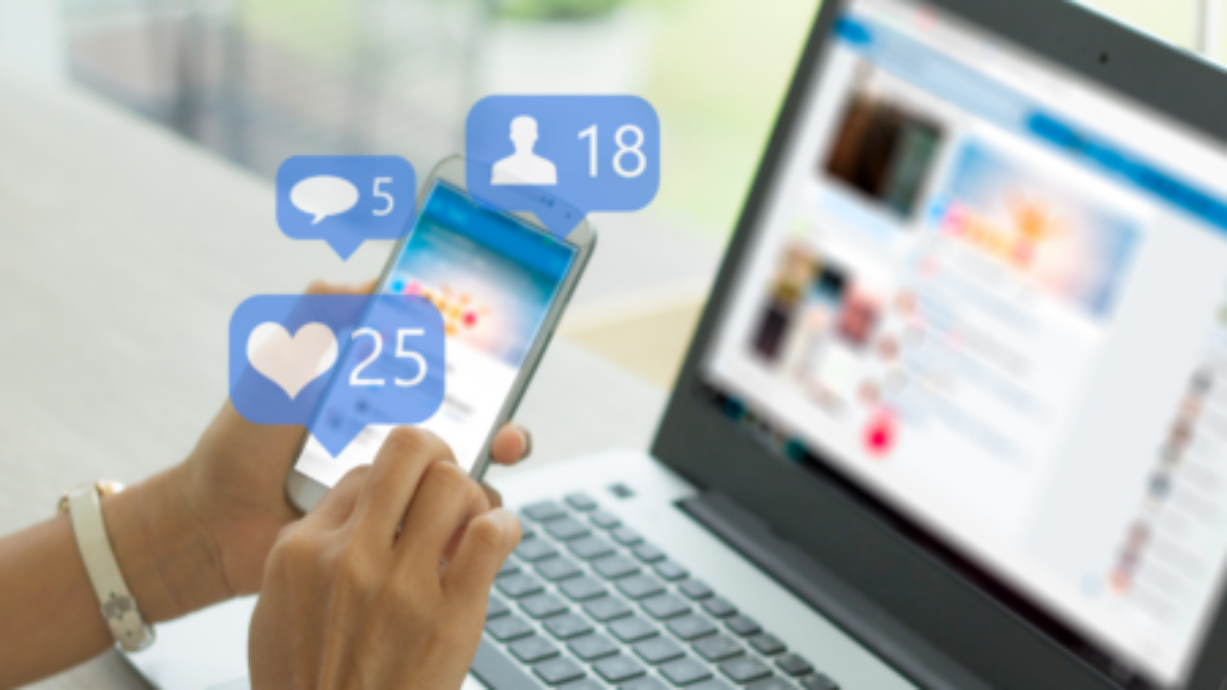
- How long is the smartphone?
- 154 mm
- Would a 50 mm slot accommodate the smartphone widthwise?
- nope
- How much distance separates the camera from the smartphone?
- 951 mm
